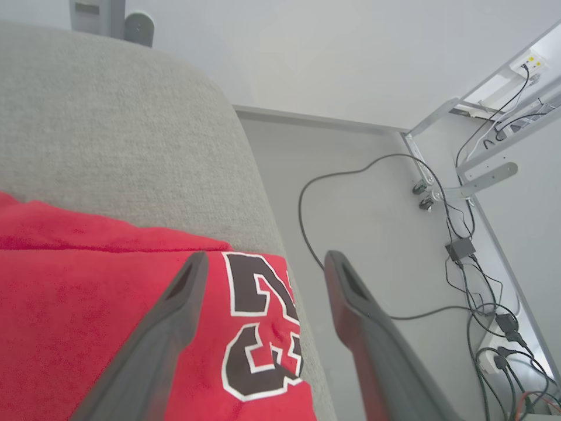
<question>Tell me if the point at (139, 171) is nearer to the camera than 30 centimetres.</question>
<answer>yep</answer>
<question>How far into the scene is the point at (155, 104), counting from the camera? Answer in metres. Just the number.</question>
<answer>0.280</answer>
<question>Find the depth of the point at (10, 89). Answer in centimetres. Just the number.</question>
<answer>21.2</answer>
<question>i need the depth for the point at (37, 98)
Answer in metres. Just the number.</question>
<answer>0.220</answer>
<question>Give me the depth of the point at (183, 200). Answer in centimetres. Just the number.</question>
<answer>24.3</answer>
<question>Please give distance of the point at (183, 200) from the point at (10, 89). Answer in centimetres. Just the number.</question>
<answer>16.4</answer>
